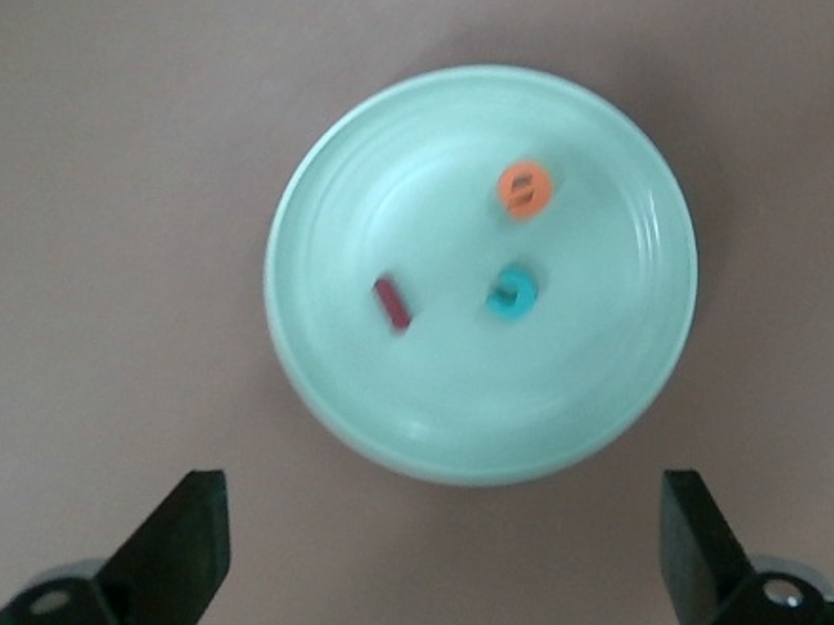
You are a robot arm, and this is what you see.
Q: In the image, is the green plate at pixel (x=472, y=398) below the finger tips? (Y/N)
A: N
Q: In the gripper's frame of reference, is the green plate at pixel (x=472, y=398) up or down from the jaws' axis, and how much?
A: down 4.9 cm
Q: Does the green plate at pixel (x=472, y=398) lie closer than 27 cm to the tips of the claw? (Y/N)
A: Y
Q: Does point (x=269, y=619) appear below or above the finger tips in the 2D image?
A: below
